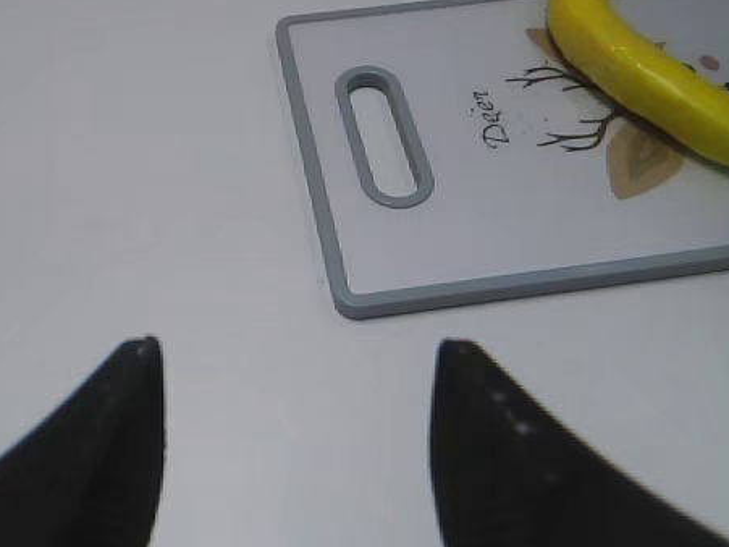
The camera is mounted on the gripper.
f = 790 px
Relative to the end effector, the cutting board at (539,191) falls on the right.
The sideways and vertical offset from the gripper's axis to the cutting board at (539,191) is 5 in to the right and 3 in down.
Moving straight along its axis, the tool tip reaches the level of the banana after 12 in.
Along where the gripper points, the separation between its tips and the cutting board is 12 in.
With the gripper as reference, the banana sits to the right.
